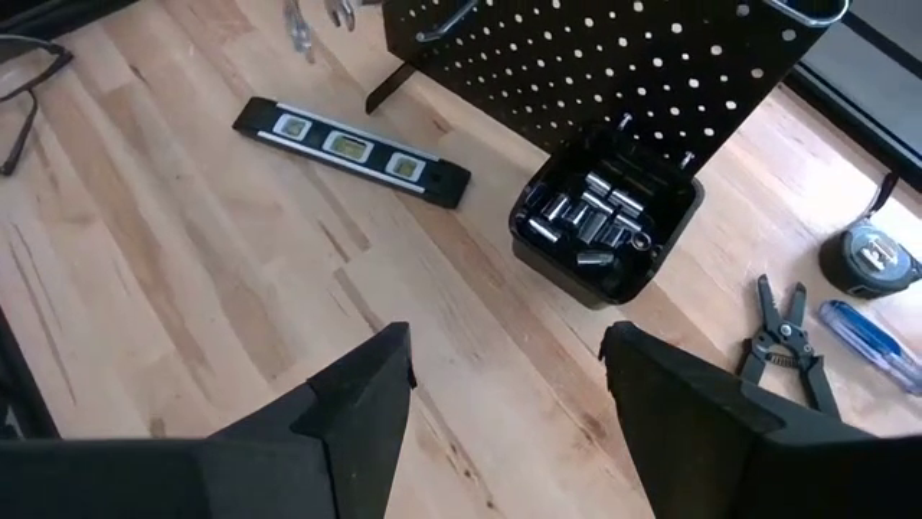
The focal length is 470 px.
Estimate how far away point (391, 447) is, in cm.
8.6
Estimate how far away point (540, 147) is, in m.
0.45
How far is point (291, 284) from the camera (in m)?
0.40
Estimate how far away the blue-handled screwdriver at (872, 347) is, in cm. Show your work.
True size ≈ 3.0 cm
Edge pixels: (864, 358), (887, 330)
Size in pixels = sqrt((887 - 864)^2 + (358 - 330)^2) = 36 px
Distance from the camera = focal length * true size / size in pixels = 470 * 3.0 / 36 = 39.2 cm
